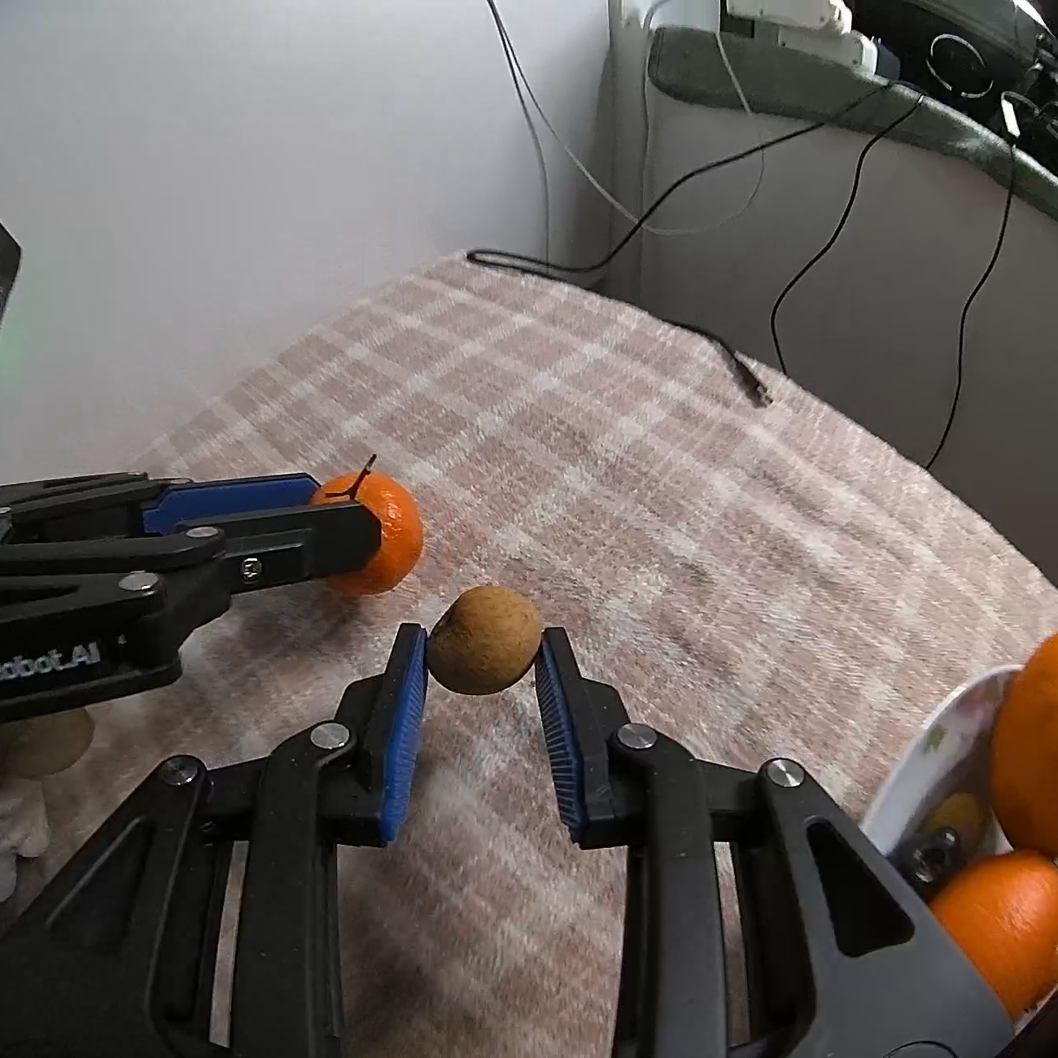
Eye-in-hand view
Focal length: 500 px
Estimate how far the pink-and-cream checked cloth @ (773, 585) lies from the kiwi @ (483, 644) in the physical scene. Give it in mm.
119
open gripper how much for the kiwi @ (483, 644) (mm)?
23
Depth of the pink-and-cream checked cloth @ (773, 585) from the viewer (mm)?
160
